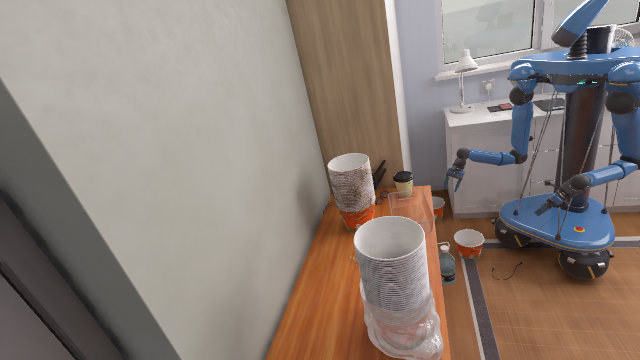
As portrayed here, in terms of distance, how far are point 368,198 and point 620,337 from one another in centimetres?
135.1

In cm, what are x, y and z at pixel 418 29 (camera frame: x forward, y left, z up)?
(230.4, -71.4, 109.2)

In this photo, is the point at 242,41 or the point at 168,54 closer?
the point at 168,54

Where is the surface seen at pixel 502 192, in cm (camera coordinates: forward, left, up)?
(227.4, -130.7, -8.9)

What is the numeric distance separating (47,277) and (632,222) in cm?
293.5

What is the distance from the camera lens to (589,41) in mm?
1513

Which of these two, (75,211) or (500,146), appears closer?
(75,211)

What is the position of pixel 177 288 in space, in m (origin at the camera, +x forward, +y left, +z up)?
(0.684, 0.307, -0.234)

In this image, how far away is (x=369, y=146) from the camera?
5.431 ft

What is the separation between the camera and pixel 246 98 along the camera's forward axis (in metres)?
1.03

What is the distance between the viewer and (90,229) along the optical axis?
53.2 centimetres

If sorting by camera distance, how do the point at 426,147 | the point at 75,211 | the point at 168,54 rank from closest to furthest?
the point at 75,211 → the point at 168,54 → the point at 426,147

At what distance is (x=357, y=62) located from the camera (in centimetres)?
147.0

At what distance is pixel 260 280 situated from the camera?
1018mm

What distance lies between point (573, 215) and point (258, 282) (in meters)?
1.88

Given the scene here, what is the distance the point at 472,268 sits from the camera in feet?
6.61

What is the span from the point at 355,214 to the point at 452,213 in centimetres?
149.5

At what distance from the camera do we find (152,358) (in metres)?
0.71

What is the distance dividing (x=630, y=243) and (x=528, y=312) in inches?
34.43

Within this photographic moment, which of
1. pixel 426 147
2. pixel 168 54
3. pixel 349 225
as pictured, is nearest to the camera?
pixel 168 54

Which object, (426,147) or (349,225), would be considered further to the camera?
(426,147)

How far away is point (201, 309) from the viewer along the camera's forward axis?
75.0 cm

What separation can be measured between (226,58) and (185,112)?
273 millimetres
